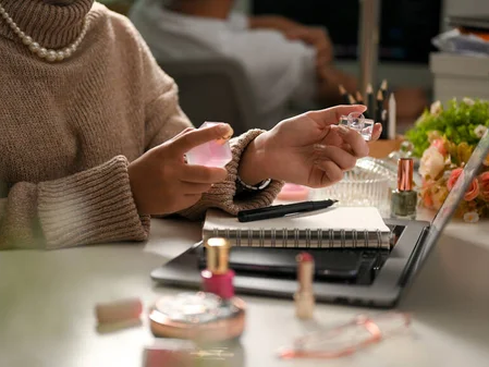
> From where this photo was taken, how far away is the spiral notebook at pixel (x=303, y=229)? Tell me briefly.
The spiral notebook at pixel (x=303, y=229) sits about 1.37 meters away.
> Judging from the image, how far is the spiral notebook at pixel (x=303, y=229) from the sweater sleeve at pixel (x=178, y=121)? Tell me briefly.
Around 0.47 meters, point to point.
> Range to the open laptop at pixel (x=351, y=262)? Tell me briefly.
Depth: 1.28 meters.
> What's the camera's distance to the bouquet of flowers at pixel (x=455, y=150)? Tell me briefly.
Roughly 1.65 meters.
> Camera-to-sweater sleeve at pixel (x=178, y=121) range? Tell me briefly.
1.80 meters from the camera.
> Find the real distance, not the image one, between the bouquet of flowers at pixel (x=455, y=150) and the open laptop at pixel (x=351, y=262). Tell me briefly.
It's about 0.43 meters.
